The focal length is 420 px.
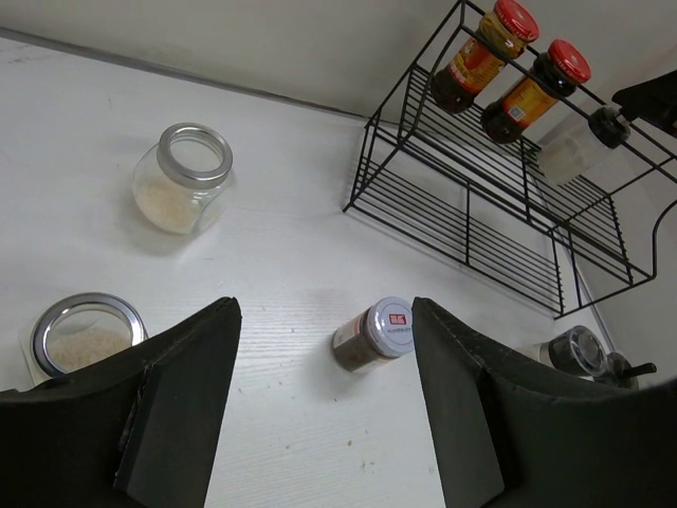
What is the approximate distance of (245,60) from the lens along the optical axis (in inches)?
23.29

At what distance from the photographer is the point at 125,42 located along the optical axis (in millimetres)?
529

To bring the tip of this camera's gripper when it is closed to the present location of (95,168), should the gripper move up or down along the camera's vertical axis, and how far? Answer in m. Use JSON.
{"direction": "up", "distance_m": 0.116}

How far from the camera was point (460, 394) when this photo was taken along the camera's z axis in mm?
90

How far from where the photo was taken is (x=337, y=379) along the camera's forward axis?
1.541ft

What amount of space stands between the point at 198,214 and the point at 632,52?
2.709 feet

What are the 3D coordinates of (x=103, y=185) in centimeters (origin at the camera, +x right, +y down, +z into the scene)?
(-25.7, -8.0, 44.3)

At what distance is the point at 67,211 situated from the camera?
0.414 metres

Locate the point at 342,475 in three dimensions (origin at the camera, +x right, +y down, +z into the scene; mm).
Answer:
(1, 222, 422)

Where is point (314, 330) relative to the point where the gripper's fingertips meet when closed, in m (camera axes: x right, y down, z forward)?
(-0.025, 0.067, 0.335)

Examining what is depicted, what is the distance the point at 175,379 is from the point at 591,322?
0.847 m

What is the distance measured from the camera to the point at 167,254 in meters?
0.443

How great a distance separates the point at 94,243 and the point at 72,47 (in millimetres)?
281

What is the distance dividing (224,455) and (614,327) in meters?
0.781

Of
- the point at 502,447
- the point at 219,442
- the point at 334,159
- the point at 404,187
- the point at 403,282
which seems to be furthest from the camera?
the point at 404,187

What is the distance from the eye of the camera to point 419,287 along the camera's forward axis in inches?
23.39

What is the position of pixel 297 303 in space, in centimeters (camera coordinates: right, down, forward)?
(-5.2, 5.1, 49.0)

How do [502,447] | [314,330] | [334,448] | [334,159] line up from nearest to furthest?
[502,447] → [334,448] → [314,330] → [334,159]

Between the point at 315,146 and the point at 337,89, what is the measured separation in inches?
4.96

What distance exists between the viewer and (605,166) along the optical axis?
85.8cm

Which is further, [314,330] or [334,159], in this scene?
[334,159]

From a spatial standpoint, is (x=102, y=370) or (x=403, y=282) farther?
(x=403, y=282)

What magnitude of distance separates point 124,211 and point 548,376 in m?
0.462

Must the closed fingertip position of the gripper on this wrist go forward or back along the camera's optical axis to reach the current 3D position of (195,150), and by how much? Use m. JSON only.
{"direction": "forward", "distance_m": 0.247}

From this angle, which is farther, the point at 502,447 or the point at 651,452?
the point at 502,447

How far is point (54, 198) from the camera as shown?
1.358ft

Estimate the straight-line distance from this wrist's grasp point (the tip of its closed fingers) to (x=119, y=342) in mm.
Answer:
308
